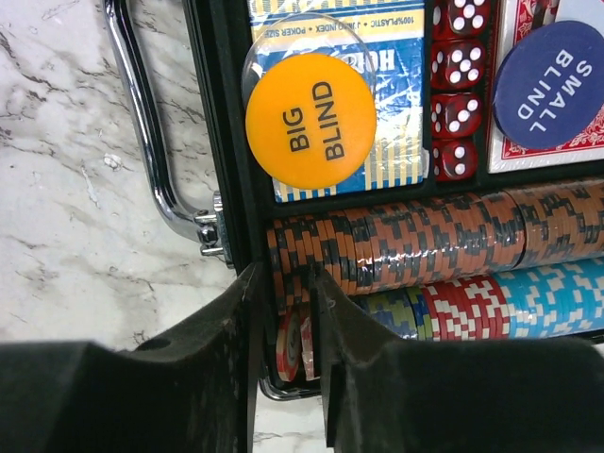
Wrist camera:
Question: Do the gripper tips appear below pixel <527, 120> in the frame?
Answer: Yes.

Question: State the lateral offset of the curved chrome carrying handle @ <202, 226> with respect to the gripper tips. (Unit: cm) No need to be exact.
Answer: left 4

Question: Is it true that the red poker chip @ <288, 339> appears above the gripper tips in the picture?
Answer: No.

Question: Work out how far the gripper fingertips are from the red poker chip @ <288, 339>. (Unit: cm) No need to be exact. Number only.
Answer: 4

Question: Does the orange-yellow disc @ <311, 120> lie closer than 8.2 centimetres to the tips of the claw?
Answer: Yes.

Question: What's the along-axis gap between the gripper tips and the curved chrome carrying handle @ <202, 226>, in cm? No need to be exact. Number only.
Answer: 2

